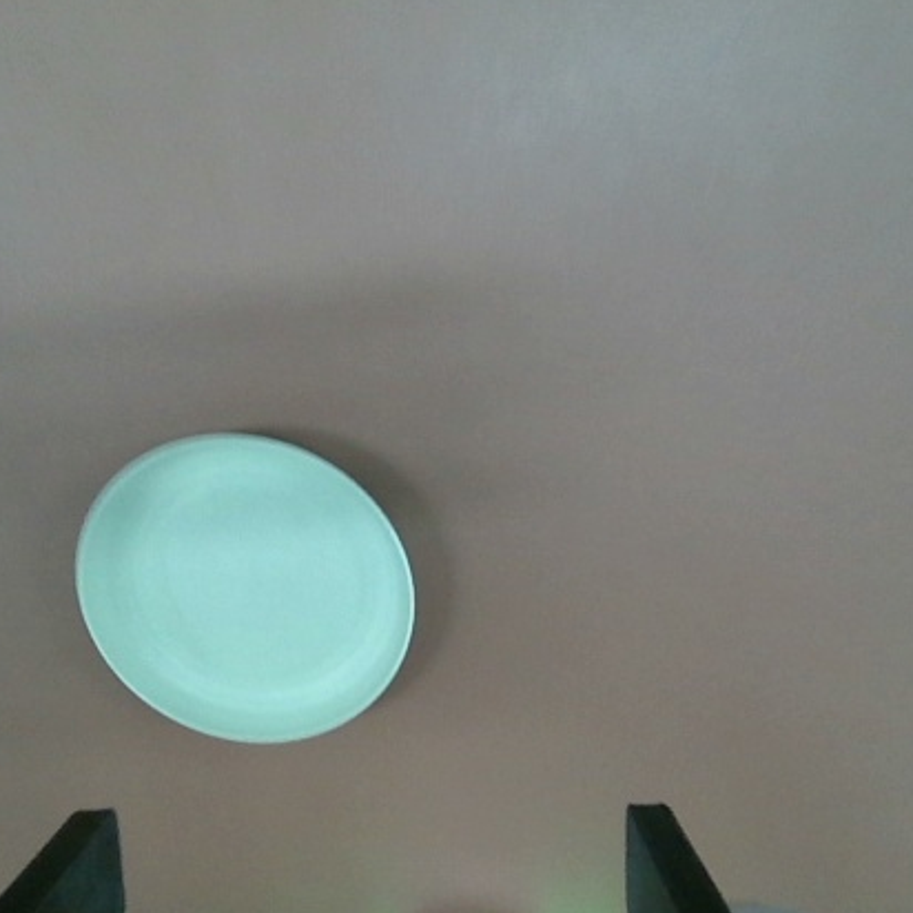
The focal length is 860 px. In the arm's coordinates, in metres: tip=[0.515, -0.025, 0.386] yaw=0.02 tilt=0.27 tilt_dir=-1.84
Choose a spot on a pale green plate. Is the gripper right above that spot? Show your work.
Pale green plate: pixel (244, 588)
Where the gripper would land: (455, 375)
Gap right in the picture ≈ -0.141 m
Gap up in the picture ≈ -0.143 m
Picture right, in the arm's axes = (cos(yaw), sin(yaw)) = (cos(0.02), sin(0.02)) = (1.000, 0.020)
Picture up, in the arm's axes = (-sin(yaw), cos(yaw)) = (-0.020, 1.000)
Move = gap right × picture right + gap up × picture up = -0.141 × (1.000, 0.020) + (-0.143) × (-0.020, 1.000) = (-0.138, -0.146) m
Target = tip + move = (0.515, -0.025) + (-0.138, -0.146) = (0.377, -0.171) m
Distance to move = √((-0.138)² + (-0.146)²) = 0.201 m
Lined up (within 0.02 m)? 0.201 ≥ 0.02, so no
